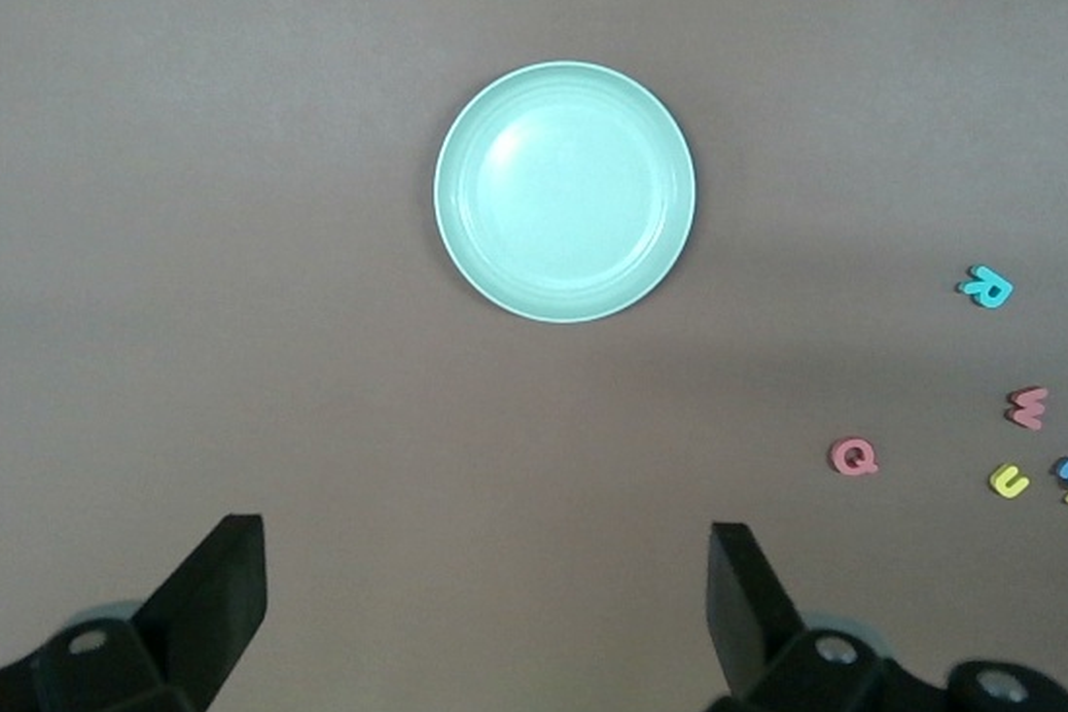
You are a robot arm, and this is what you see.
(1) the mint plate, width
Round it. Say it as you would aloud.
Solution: Twenty centimetres.
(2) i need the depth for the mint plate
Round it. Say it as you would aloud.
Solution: Sixty centimetres.
